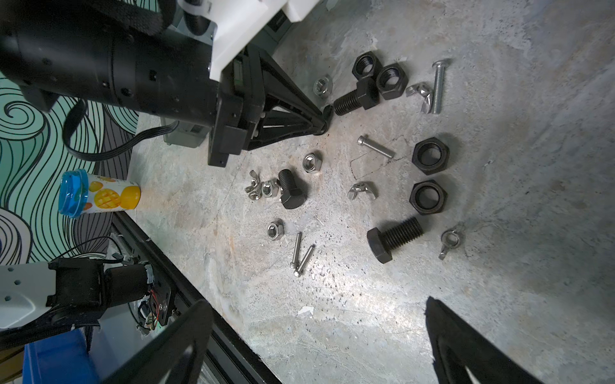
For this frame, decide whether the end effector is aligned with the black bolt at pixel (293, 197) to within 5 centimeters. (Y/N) Y
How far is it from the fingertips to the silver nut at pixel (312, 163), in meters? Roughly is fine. 0.16 meters away.
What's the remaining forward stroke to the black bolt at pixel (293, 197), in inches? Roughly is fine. Still 5 inches.
